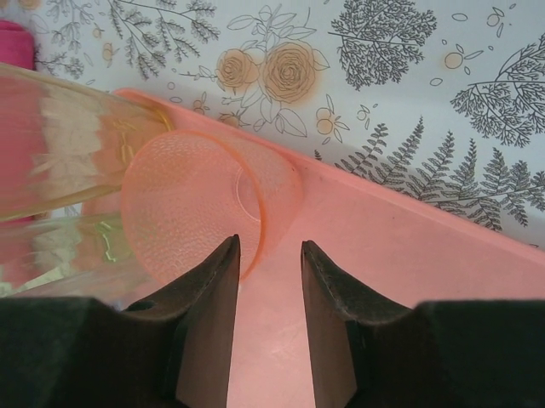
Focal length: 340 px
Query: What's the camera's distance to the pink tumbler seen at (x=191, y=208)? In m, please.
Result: 0.189 m
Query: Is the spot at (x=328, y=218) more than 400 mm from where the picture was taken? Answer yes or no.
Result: No
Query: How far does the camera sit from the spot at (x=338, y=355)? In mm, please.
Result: 64 mm
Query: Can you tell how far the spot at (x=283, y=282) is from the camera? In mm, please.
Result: 248 mm
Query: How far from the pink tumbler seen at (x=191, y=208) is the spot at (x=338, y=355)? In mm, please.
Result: 140 mm
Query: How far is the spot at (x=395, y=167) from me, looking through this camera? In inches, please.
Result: 8.2 in
